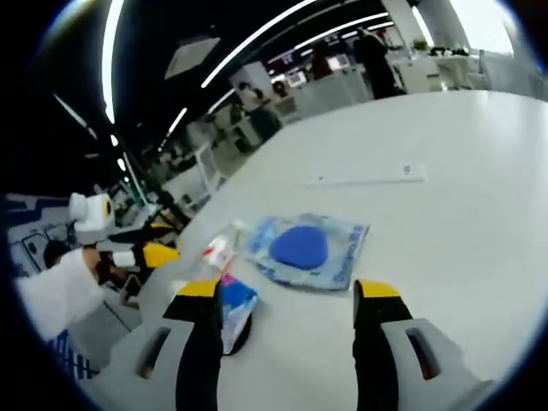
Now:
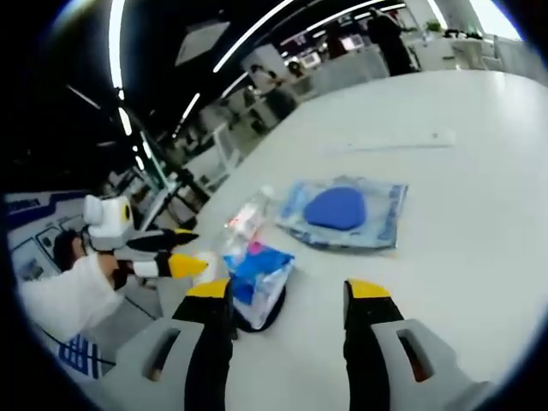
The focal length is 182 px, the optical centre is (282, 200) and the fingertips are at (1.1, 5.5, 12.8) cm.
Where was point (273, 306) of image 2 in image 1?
[239, 336]
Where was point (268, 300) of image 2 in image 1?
[234, 330]
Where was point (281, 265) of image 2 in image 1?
[245, 300]
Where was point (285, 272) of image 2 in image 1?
[249, 307]
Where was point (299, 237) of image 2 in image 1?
[264, 273]
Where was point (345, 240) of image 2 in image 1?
[304, 279]
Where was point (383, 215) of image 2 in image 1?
[341, 257]
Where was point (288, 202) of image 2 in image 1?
[257, 237]
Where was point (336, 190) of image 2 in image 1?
[300, 229]
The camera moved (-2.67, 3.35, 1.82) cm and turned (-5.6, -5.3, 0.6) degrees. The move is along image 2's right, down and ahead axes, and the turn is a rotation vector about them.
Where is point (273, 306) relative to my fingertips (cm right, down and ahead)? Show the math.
In image 1: (239, 336)
Lens distortion: too large to triangulate
Estimated depth ≈ 20.4 cm
Right of the camera ≈ -1.2 cm
Down from the camera ≈ 13.6 cm
Offset = (right, down, depth) − fingertips = (-1.2, 13.6, 20.4) − (1.1, 5.5, 12.8) = (-2.3, 8.1, 7.6) cm
Is that point where the fingertips would close? no
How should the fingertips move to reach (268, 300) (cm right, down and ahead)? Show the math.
In image 1: (234, 330)
Lens distortion: too large to triangulate
Estimated depth ≈ 17.6 cm
Right of the camera ≈ -1.6 cm
Down from the camera ≈ 11.0 cm
Offset = (right, down, depth) − fingertips = (-1.6, 11.0, 17.6) − (1.1, 5.5, 12.8) = (-2.7, 5.5, 4.8) cm
Is that point where the fingertips would close? no
